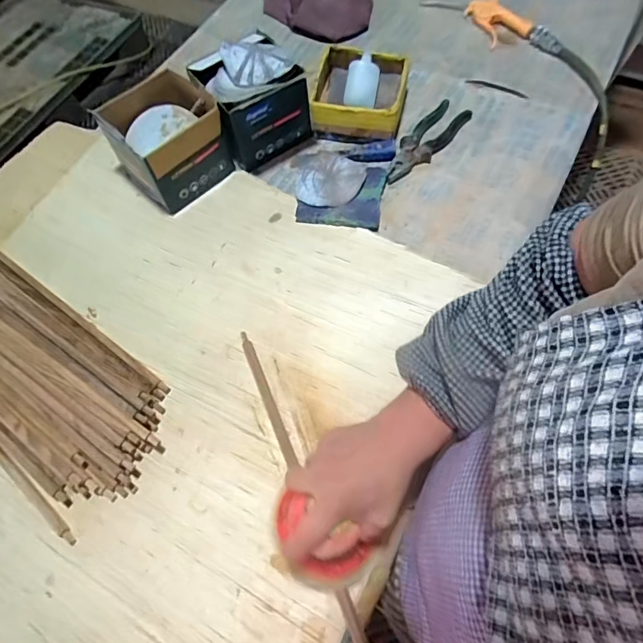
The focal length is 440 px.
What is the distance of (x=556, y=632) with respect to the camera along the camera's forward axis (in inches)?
7.21

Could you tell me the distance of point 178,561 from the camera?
1.524ft

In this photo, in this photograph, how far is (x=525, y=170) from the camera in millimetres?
653

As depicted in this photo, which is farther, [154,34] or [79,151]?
[154,34]

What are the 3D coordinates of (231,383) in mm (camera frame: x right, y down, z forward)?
(-111, 77, 549)

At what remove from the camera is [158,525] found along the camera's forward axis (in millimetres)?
482

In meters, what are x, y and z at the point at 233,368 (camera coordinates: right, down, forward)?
(-0.110, 0.058, 0.556)

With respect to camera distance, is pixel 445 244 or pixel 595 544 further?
pixel 445 244

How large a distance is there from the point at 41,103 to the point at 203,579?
6.018 ft

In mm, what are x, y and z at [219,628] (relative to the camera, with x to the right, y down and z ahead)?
(-101, 302, 436)

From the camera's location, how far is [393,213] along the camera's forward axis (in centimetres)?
64.4

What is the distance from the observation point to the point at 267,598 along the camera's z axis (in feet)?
1.462

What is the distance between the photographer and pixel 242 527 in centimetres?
47.4

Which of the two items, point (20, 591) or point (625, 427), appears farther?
point (20, 591)

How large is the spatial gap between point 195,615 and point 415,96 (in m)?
0.792

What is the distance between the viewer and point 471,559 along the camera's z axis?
0.285 metres

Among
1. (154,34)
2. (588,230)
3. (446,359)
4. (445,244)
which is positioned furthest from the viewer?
(154,34)

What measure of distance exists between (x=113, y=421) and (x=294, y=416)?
0.680ft

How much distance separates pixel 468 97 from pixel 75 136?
655 millimetres

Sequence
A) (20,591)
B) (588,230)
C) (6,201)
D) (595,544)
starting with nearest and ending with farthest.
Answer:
(595,544)
(588,230)
(20,591)
(6,201)

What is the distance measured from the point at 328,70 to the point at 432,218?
31.8 cm

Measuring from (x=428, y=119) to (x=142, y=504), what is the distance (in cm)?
68.2

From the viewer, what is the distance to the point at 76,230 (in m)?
0.664
